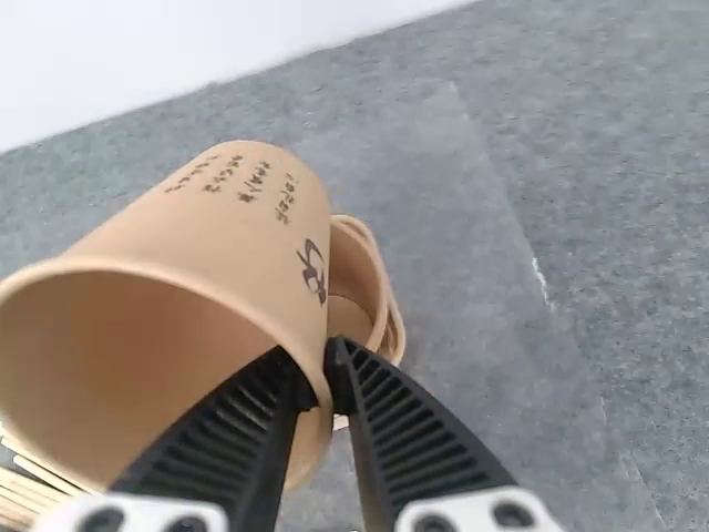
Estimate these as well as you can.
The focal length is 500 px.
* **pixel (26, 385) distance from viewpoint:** 127 mm
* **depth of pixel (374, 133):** 447 mm
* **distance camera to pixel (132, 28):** 391 mm
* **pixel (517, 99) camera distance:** 444 mm
